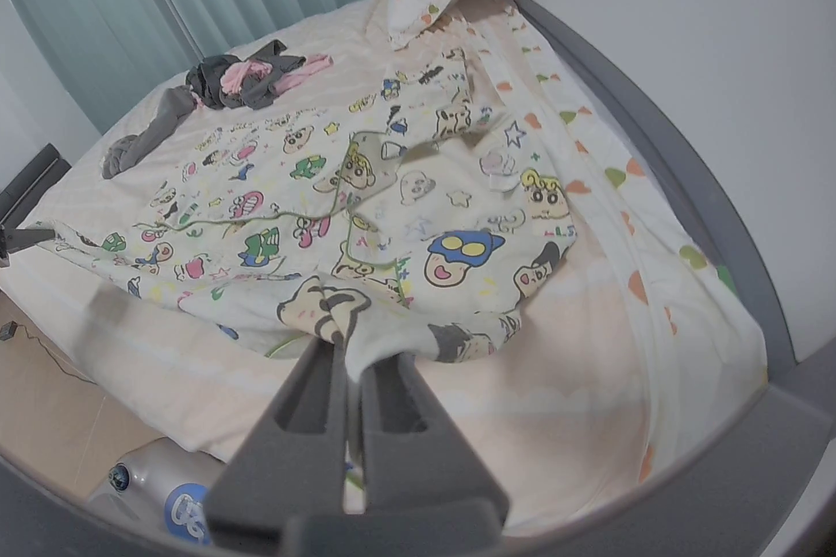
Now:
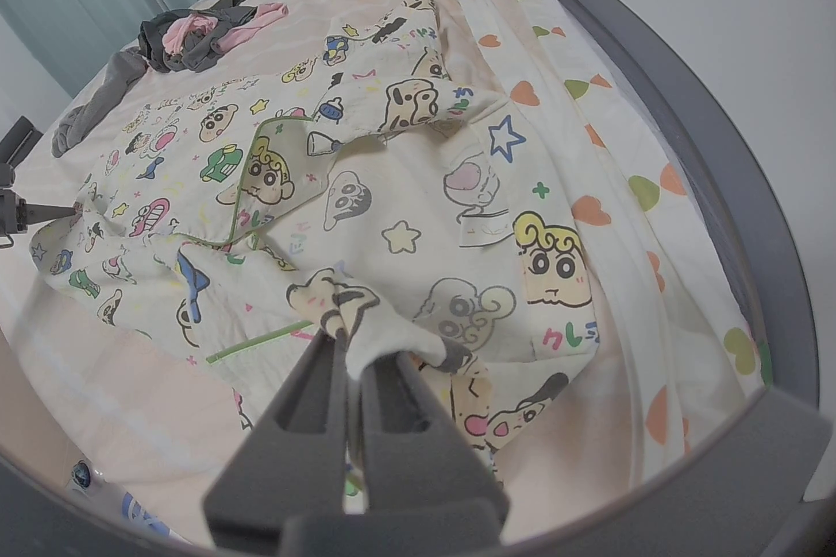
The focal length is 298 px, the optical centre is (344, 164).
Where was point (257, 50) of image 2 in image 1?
[314, 90]
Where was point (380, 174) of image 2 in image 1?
[437, 168]
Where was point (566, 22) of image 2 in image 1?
[561, 69]
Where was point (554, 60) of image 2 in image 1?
[552, 98]
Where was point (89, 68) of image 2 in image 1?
[118, 100]
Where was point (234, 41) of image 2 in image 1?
[287, 85]
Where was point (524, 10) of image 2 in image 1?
[529, 61]
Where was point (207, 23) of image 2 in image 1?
[262, 68]
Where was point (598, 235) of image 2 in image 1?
[580, 189]
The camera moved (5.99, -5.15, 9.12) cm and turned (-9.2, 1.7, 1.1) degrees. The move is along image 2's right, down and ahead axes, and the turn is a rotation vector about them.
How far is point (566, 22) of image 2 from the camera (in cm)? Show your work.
Same point in image 1: (561, 69)
Lens distortion: too large to triangulate
Depth ~ 26.0 cm
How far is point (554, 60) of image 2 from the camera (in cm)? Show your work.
Same point in image 1: (552, 98)
Lens distortion: too large to triangulate
Depth ~ 22.7 cm
